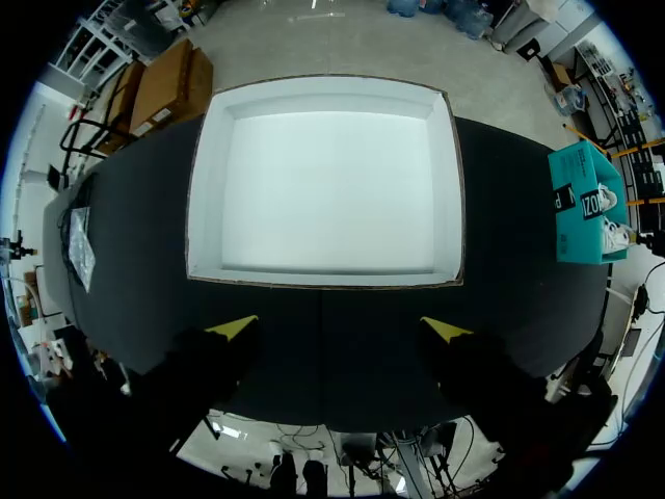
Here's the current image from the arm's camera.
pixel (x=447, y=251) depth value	29.2cm.
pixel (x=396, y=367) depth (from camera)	35.7cm.
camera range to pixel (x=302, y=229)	34.9cm.
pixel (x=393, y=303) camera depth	35.4cm.
